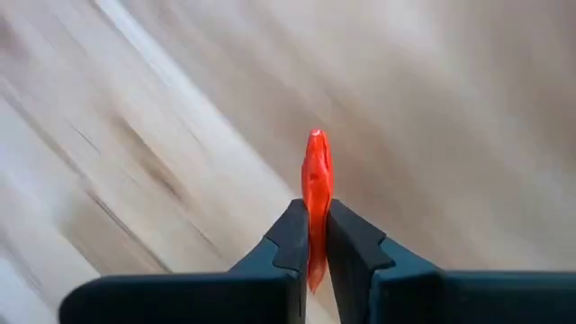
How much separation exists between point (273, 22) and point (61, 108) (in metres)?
0.13

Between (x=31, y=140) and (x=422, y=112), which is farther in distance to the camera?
(x=31, y=140)

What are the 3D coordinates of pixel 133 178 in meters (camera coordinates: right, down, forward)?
(-0.092, 0.009, 0.167)

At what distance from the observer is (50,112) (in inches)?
6.64

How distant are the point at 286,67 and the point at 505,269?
0.15 metres

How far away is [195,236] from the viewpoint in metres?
0.17

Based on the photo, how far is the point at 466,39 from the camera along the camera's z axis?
127 millimetres

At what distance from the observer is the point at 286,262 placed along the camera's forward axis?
63 mm

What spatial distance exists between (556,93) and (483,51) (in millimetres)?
36

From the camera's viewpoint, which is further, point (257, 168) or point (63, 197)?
point (63, 197)

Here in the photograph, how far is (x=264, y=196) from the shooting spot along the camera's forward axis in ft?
0.51

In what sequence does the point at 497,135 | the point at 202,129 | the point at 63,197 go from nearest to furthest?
the point at 497,135, the point at 202,129, the point at 63,197

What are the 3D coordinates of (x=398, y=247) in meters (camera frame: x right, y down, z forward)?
(0.025, 0.020, 0.070)

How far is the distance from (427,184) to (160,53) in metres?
0.15

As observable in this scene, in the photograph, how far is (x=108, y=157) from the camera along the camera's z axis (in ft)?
0.55

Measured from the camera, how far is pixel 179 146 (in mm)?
159

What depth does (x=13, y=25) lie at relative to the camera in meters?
0.16

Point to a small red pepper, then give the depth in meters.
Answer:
(314,171), 0.097 meters
